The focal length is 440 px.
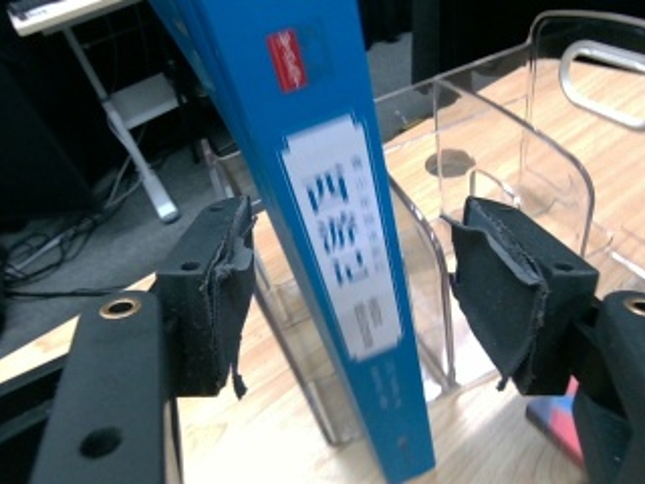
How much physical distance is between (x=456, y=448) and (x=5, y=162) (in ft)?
5.56

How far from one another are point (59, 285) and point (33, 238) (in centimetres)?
38.8

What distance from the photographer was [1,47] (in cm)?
124.0

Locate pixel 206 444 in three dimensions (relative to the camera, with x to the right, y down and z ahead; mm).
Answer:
(-71, 125, 270)

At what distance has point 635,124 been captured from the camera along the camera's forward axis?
9.81 inches

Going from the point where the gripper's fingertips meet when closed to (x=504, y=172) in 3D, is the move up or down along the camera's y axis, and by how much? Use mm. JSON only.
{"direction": "up", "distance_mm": 37}

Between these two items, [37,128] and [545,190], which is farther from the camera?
[37,128]

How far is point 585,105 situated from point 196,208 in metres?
1.52

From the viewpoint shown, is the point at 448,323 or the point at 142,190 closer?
the point at 448,323

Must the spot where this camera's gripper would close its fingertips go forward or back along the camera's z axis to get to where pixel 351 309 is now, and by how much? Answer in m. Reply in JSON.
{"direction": "forward", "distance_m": 0.024}

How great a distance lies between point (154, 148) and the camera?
77.67 inches

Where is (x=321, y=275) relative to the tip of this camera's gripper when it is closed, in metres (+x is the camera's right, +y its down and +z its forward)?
(-0.006, 0.014, 0.013)

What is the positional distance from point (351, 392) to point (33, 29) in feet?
4.54

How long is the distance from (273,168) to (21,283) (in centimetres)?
179.6

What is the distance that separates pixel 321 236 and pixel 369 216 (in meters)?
0.01

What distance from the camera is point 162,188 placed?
67.57 inches

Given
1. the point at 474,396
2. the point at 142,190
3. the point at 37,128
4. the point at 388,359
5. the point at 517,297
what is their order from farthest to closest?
the point at 142,190, the point at 37,128, the point at 474,396, the point at 388,359, the point at 517,297

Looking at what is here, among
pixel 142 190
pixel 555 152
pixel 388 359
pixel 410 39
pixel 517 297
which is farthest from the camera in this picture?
pixel 410 39

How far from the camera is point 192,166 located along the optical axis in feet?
6.23

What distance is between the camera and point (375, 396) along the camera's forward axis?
6.47 inches

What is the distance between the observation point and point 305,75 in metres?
0.09

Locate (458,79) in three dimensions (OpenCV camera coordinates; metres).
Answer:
(0.094, -0.111, 0.298)

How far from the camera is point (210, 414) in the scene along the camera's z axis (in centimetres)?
28.5

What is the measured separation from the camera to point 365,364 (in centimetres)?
14.9

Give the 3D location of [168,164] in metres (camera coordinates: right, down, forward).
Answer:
(-0.689, -0.348, 1.967)

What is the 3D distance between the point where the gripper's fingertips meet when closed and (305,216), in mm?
11

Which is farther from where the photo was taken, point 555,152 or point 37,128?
point 37,128
